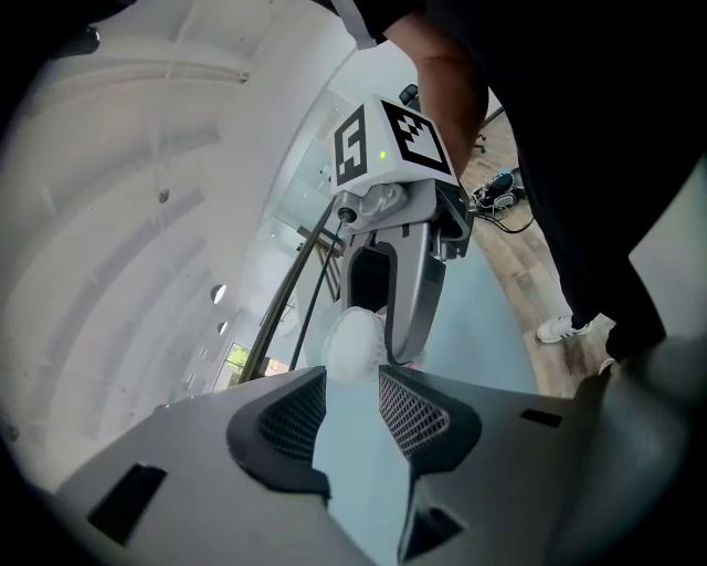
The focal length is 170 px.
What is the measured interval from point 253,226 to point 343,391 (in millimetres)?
4345

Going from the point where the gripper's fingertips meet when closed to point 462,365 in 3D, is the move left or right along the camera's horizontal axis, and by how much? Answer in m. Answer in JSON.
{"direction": "right", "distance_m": 0.181}

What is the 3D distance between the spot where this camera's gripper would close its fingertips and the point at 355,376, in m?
0.020

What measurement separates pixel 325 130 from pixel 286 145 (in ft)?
5.599

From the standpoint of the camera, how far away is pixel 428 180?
0.340ft

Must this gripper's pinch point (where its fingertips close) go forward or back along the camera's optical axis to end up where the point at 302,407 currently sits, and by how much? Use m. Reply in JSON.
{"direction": "back", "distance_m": 0.050}

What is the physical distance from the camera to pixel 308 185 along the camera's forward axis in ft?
14.384

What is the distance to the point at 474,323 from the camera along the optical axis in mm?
264

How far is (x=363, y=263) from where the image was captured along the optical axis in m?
0.160

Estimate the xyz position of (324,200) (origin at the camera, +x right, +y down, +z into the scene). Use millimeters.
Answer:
(-871, -2493, 4658)

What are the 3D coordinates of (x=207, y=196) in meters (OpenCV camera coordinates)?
(-3.332, -2.002, 2.819)

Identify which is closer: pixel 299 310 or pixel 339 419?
pixel 339 419

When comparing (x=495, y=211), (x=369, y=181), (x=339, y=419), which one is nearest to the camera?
(x=369, y=181)

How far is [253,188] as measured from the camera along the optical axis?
9.780 ft

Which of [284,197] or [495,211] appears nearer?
[495,211]

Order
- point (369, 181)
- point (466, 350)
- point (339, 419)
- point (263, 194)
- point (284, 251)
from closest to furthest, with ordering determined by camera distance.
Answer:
point (369, 181) → point (466, 350) → point (339, 419) → point (263, 194) → point (284, 251)

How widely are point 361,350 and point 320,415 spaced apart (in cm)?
5.7

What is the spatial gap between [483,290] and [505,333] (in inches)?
3.95

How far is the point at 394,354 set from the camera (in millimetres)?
117

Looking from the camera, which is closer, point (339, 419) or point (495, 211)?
point (339, 419)

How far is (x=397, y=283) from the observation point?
122 millimetres

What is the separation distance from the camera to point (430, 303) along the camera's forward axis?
11.5 cm

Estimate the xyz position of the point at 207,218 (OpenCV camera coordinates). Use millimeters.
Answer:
(-3599, -1617, 3179)

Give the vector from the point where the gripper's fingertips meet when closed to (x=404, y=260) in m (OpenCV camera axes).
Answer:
(0.030, -0.071, 0.009)

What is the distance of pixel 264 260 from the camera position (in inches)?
176.02

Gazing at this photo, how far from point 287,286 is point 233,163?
344.8 cm

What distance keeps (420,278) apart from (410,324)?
0.109 ft
